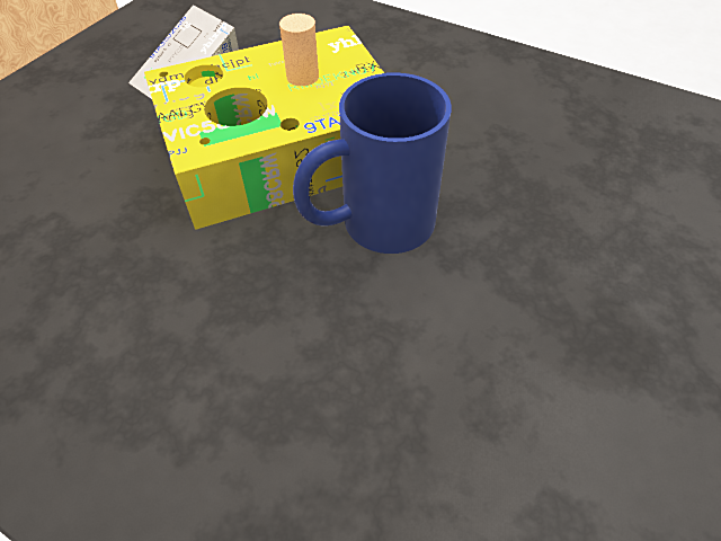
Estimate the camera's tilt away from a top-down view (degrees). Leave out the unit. 38
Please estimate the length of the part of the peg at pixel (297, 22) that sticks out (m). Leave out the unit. 0.043
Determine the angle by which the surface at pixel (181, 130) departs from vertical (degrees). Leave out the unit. 90
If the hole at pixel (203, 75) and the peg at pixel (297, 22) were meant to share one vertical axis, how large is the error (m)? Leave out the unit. 0.076
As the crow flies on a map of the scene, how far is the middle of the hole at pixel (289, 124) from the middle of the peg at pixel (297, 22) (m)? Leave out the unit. 0.057
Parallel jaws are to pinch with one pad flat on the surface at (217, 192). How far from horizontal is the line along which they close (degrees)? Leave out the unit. 0
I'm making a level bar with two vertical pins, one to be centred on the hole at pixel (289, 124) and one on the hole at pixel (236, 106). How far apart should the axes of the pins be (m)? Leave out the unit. 0.046
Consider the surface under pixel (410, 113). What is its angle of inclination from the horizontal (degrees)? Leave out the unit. 90
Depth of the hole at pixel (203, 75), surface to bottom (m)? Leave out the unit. 0.011
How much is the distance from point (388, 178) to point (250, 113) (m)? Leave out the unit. 0.160
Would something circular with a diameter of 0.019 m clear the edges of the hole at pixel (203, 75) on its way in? yes
